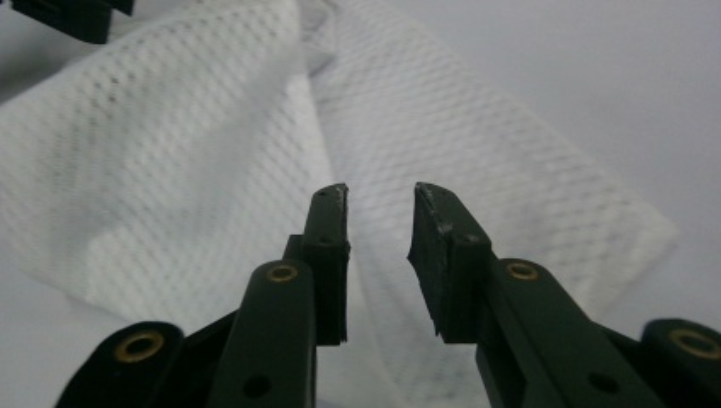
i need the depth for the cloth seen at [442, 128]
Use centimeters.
18.1
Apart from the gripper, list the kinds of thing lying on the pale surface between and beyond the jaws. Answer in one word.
Cloth
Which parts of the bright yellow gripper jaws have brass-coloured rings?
The gripper jaws are black, not bright yellow, and the brass-coloured rings are at the joints of their arms.
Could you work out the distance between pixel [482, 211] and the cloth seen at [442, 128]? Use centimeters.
4.8
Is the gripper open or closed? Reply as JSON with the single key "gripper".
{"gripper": "open"}
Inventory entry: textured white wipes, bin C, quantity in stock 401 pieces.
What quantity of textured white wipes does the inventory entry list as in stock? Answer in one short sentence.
The entry lists 401 pieces in stock.
